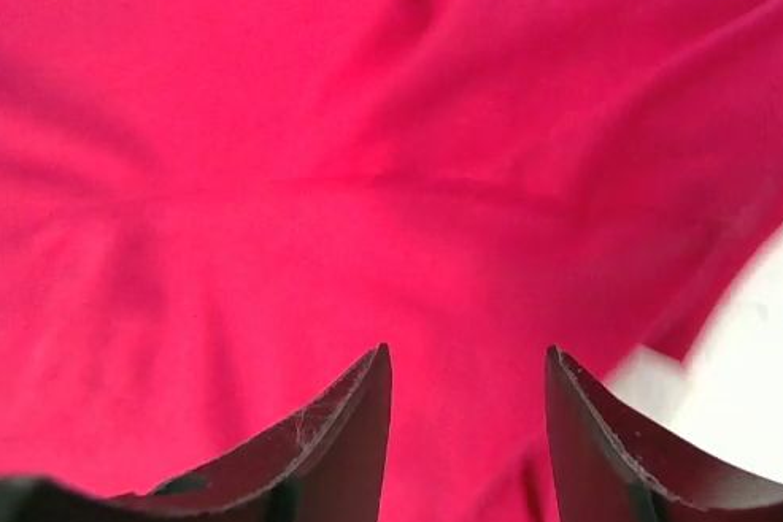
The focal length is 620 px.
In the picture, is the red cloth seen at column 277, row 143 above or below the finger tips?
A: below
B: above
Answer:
B
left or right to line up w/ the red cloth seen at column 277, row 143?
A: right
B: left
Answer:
B
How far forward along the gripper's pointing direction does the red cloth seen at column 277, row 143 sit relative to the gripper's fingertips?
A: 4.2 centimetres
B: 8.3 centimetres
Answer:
B
